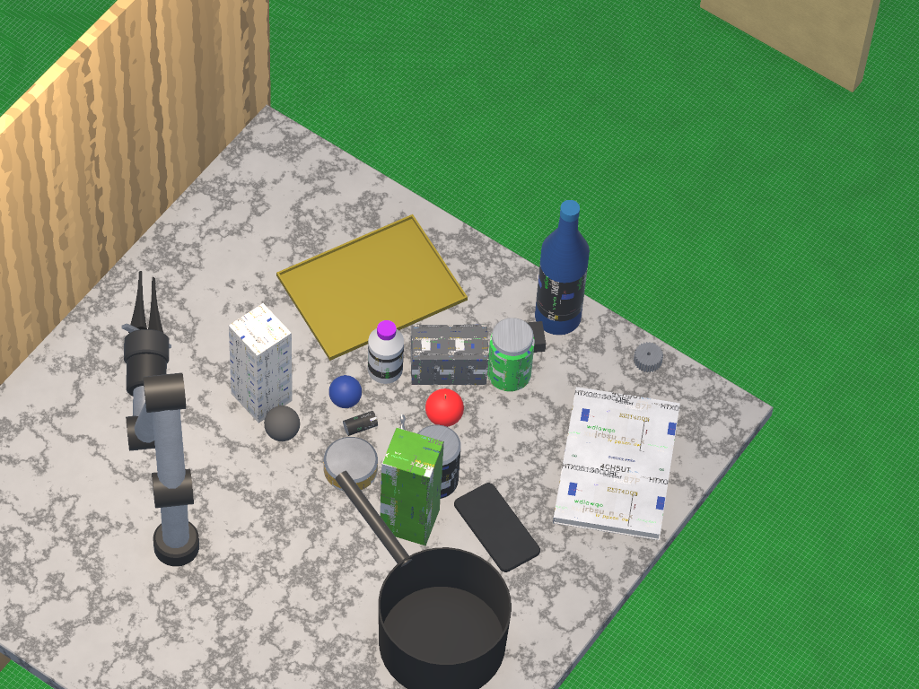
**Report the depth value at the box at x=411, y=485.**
501 cm

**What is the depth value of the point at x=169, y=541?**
507 cm

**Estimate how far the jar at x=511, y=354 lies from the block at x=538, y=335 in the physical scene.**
14 cm

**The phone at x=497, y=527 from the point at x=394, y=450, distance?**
26 cm

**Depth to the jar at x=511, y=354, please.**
521 cm

